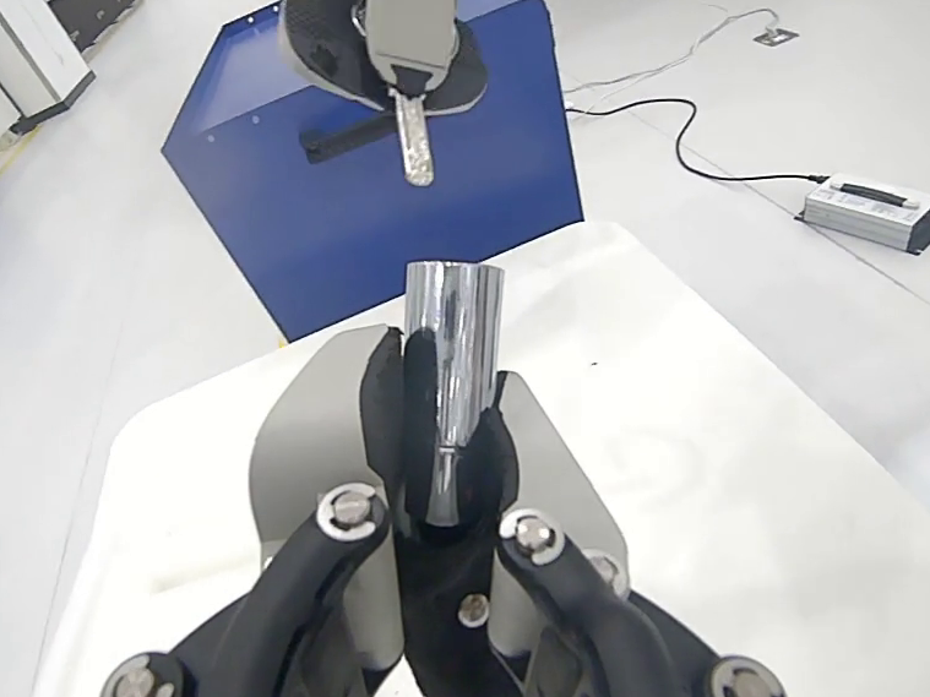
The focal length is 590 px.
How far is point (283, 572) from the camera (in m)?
0.077
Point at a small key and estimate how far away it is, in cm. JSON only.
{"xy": [409, 109], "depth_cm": 15.2}
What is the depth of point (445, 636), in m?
0.104
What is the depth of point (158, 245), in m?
2.559
